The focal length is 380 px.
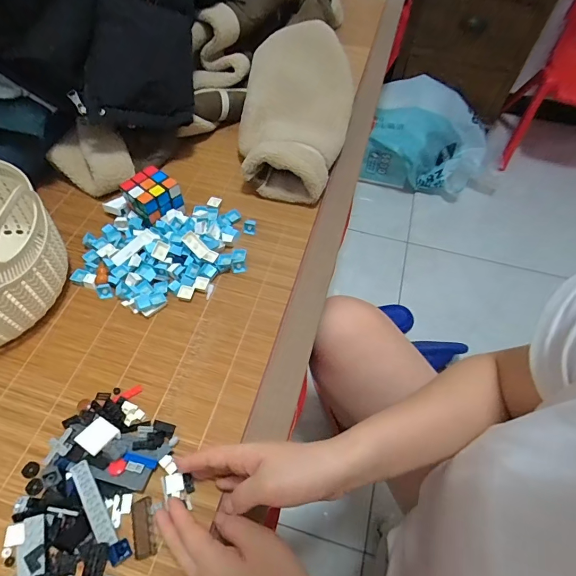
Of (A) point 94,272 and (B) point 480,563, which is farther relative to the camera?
(A) point 94,272

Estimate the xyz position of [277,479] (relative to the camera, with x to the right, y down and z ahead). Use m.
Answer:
(-0.008, 0.151, 0.302)

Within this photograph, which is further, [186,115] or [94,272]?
[186,115]

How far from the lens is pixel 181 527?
0.323 metres

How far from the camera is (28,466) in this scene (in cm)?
38.6

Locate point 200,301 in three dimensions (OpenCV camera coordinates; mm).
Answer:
(-115, 18, 497)

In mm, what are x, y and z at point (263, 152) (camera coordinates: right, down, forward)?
(-35, -195, 548)

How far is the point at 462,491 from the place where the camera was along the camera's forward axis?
30.8 cm

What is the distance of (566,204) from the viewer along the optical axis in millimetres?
1315

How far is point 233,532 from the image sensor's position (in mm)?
311

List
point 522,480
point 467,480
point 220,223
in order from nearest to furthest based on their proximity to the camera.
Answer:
point 522,480
point 467,480
point 220,223

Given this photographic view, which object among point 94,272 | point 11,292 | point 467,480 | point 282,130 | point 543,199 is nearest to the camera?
point 467,480

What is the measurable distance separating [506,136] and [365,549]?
140.2cm

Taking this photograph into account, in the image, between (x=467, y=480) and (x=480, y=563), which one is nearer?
(x=480, y=563)

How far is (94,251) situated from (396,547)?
21.33 inches

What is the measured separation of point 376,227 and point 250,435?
0.900 metres

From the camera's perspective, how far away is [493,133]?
138.7cm

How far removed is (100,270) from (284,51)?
0.477 metres

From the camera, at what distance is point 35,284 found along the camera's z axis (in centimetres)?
43.0

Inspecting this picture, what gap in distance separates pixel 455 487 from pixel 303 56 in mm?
696

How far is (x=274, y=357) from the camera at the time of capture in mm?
461

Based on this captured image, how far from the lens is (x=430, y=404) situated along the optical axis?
0.355 m

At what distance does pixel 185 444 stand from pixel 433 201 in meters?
1.147
